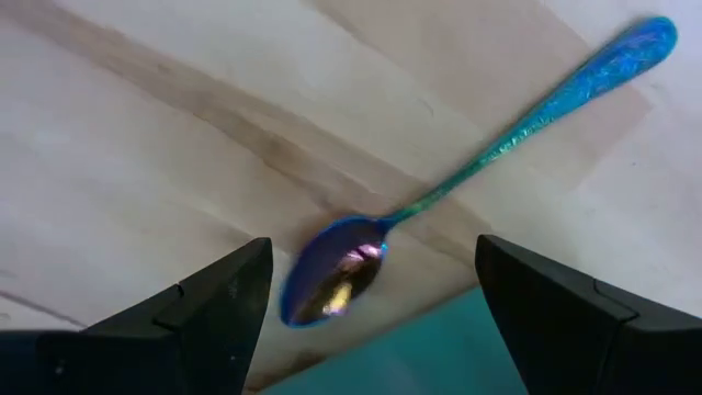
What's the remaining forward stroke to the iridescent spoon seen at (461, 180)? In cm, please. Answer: The approach depth from the fingertips to the iridescent spoon seen at (461, 180) is about 4.9 cm.
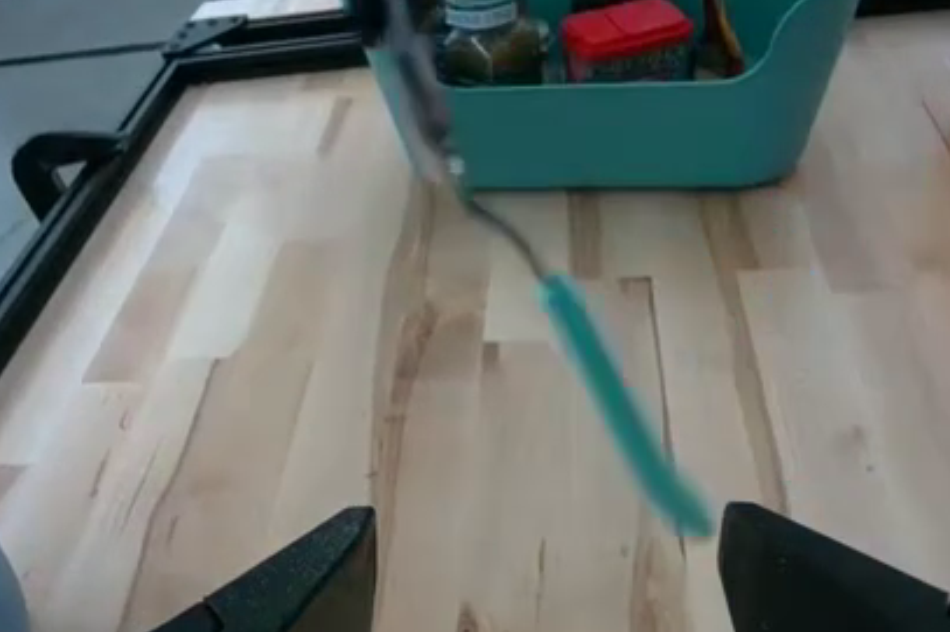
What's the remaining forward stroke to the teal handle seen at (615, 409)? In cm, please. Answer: The approach depth from the fingertips to the teal handle seen at (615, 409) is about 21.8 cm.
